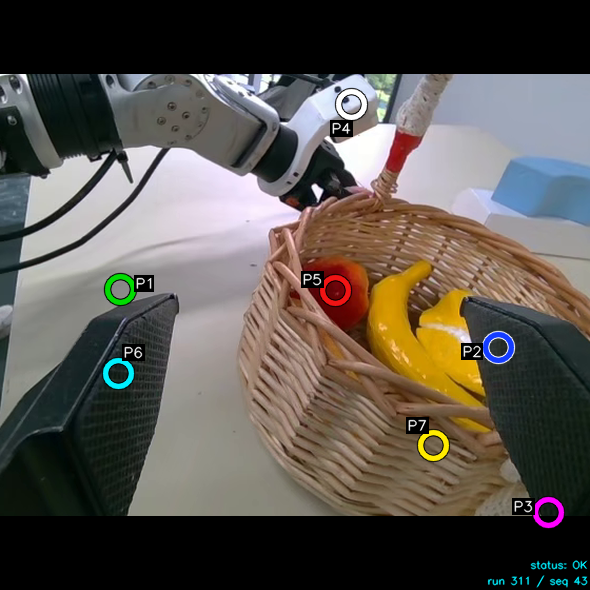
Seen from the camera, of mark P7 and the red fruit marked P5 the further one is the red fruit marked P5.
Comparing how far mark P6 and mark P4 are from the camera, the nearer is mark P6.
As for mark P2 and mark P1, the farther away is mark P1.
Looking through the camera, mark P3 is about 2.8 inches away.
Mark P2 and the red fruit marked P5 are 7.5 inches apart.
